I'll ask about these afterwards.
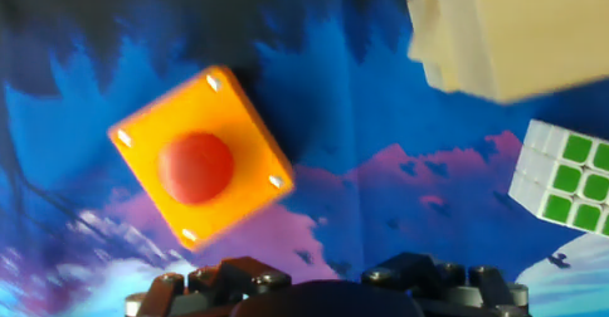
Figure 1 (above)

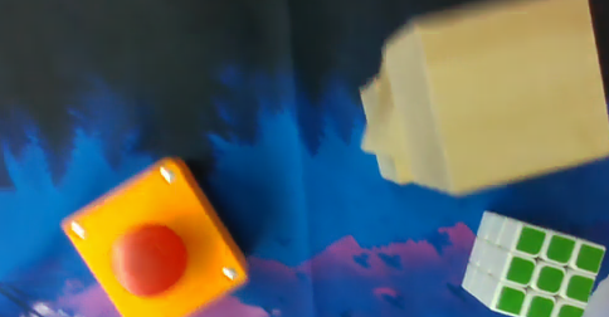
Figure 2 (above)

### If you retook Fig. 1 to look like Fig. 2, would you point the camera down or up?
Up.

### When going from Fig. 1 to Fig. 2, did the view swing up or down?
Up.

